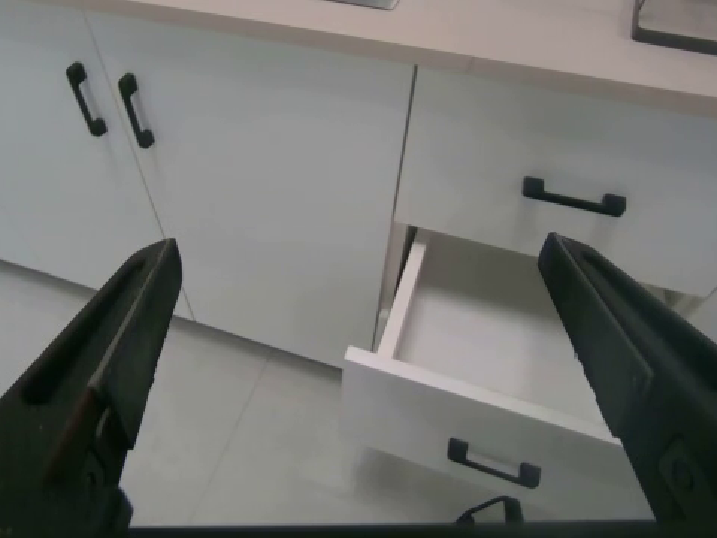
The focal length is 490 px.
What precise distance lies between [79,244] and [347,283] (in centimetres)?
54.1

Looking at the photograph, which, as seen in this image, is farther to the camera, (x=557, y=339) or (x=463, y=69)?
(x=557, y=339)

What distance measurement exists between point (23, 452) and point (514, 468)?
1.918 ft

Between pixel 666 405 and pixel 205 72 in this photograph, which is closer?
pixel 666 405

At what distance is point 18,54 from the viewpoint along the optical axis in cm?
61.1

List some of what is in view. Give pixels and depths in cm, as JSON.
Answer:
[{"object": "open drawer", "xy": [507, 372], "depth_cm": 71.6}]

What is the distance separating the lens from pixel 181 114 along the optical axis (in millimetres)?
609

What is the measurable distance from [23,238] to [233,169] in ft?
1.99

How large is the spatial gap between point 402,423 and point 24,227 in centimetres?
83.3

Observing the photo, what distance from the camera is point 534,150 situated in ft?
1.70

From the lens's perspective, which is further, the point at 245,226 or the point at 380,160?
the point at 245,226

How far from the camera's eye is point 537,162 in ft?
1.73

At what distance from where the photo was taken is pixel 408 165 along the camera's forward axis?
575 mm

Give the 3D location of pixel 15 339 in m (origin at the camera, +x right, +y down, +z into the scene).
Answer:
(-0.788, 0.163, 1.078)

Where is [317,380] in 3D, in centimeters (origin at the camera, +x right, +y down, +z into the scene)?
(-9.3, 24.1, 107.1)

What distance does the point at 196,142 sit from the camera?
63.7cm

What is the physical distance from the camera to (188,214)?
0.75 meters

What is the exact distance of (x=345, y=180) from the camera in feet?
2.02
